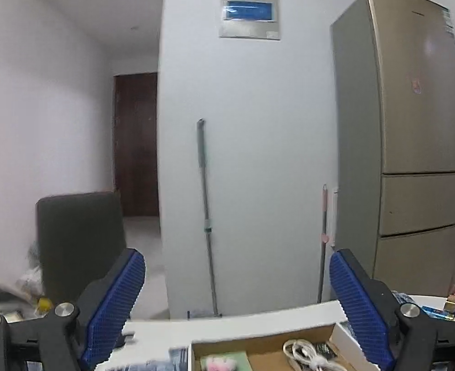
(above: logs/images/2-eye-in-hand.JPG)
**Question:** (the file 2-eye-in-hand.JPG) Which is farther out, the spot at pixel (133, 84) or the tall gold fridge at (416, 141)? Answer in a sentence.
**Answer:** Of the spot at pixel (133, 84) and the tall gold fridge at (416, 141), the more remote from the camera is the spot at pixel (133, 84).

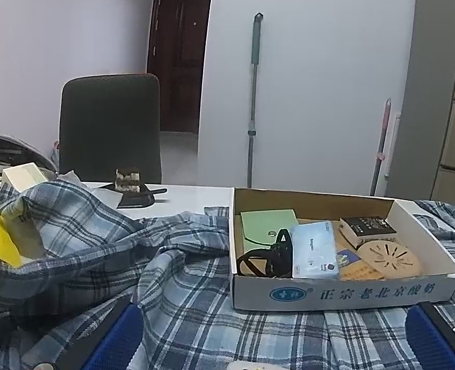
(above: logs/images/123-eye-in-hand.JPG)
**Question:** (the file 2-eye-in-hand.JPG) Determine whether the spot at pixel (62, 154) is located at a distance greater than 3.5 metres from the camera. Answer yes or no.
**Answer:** no

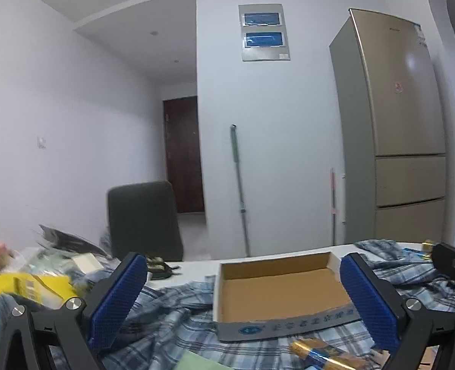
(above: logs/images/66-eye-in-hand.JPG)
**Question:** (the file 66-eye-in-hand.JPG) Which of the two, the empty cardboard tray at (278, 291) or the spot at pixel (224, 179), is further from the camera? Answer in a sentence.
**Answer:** As for the empty cardboard tray at (278, 291) and the spot at pixel (224, 179), the farther away is the spot at pixel (224, 179).

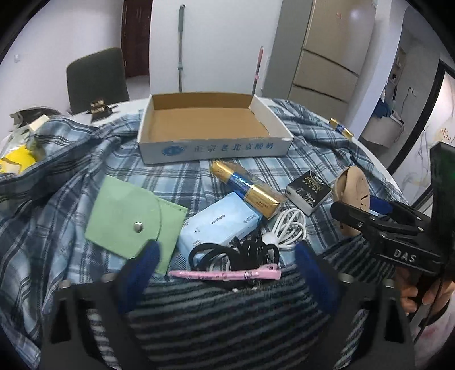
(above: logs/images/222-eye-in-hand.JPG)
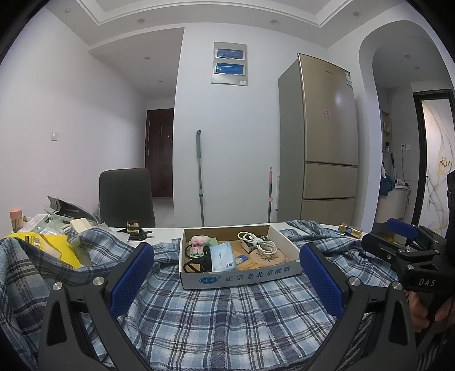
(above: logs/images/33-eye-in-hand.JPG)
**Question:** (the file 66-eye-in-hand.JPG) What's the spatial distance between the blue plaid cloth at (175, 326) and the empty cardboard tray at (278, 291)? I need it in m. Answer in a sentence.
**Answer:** The real-world distance between the blue plaid cloth at (175, 326) and the empty cardboard tray at (278, 291) is approximately 0.20 metres.

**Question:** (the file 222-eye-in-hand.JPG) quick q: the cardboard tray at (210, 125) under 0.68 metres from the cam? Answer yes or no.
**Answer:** yes

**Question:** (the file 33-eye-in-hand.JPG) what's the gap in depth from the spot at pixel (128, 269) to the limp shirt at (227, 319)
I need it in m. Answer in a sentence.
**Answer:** The depth of the limp shirt at (227, 319) minus the depth of the spot at pixel (128, 269) comes out to 0.13 metres.

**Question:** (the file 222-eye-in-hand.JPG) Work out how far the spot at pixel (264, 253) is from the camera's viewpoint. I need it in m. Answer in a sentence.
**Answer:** The spot at pixel (264, 253) lies at roughly 0.13 metres from the camera.

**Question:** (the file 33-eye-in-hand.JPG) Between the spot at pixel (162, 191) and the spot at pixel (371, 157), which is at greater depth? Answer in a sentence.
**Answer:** Between the spot at pixel (162, 191) and the spot at pixel (371, 157), the object deeper in the scene is the spot at pixel (162, 191).

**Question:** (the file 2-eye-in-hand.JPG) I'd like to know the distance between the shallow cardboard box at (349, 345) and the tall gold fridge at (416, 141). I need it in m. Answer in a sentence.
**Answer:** A straight line from the shallow cardboard box at (349, 345) to the tall gold fridge at (416, 141) would be 0.92 metres long.

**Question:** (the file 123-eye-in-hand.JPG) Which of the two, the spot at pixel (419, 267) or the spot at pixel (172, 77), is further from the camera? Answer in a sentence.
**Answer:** Out of the spot at pixel (419, 267) and the spot at pixel (172, 77), the one further from the camera is the spot at pixel (172, 77).

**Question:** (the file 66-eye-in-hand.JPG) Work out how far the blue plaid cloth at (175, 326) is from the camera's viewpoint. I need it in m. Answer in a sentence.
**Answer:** The estimated depth of the blue plaid cloth at (175, 326) from the camera is 0.29 metres.

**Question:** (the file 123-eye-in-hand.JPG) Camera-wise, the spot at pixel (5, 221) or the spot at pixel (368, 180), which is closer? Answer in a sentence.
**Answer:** From the camera's viewpoint, the closer of the spot at pixel (5, 221) and the spot at pixel (368, 180) is the spot at pixel (5, 221).

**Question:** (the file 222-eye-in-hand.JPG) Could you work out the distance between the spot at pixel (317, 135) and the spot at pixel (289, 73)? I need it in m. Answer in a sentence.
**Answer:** From the spot at pixel (317, 135) to the spot at pixel (289, 73) it is 0.87 metres.

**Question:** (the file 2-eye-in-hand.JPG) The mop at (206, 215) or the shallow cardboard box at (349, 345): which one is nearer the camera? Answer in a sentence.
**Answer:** The mop at (206, 215) and the shallow cardboard box at (349, 345) differ in depth, and the closer of them is the shallow cardboard box.

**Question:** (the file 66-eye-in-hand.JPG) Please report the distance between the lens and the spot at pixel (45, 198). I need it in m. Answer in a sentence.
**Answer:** From where the picture was taken, the spot at pixel (45, 198) is about 1.43 metres away.

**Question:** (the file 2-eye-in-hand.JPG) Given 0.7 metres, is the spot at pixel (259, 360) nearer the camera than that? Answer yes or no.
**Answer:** yes

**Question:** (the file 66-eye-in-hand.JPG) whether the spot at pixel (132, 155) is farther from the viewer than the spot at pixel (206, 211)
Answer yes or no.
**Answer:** yes

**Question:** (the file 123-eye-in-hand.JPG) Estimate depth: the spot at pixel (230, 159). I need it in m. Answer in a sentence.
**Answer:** Relative to the camera, the spot at pixel (230, 159) sits at a depth of 1.53 metres.

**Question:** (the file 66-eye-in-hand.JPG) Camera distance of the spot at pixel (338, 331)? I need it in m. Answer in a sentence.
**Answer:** The image puts the spot at pixel (338, 331) at a depth of 0.26 metres.

